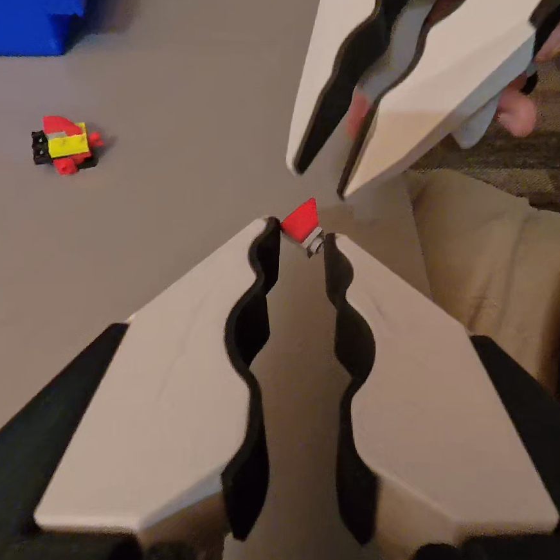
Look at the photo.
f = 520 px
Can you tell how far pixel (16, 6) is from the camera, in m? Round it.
~0.26 meters

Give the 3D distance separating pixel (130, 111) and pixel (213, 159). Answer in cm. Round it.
~5 centimeters

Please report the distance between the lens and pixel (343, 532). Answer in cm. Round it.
~16 centimeters

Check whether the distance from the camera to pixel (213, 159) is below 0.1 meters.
nope

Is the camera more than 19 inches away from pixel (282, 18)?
nope

